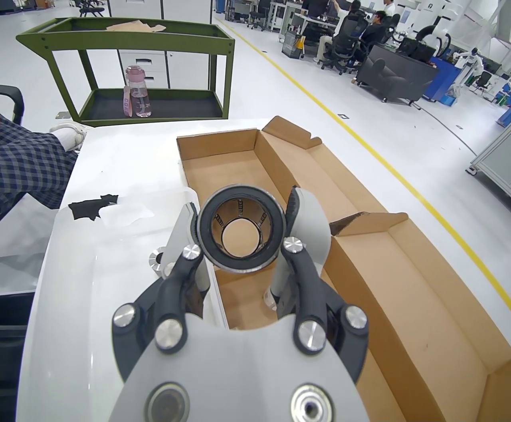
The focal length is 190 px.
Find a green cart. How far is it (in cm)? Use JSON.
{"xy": [82, 34], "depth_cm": 56.2}
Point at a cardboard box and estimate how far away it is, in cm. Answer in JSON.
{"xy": [439, 359], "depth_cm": 23.9}
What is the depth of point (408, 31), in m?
2.63
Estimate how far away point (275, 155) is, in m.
0.45
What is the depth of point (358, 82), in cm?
329.7
